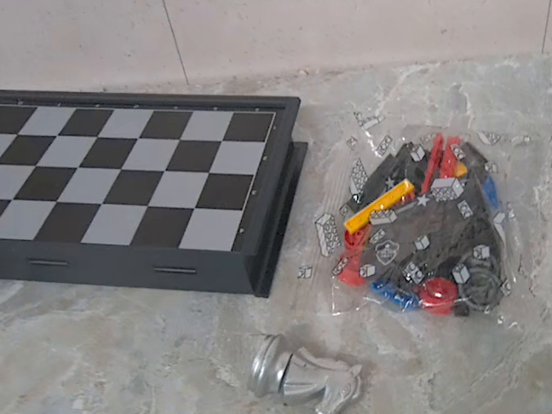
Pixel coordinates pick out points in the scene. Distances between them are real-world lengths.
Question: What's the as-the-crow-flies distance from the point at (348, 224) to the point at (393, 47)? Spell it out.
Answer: eight inches

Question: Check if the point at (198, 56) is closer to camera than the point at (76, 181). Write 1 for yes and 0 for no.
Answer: 0

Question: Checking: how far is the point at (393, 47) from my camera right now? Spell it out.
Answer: nineteen inches

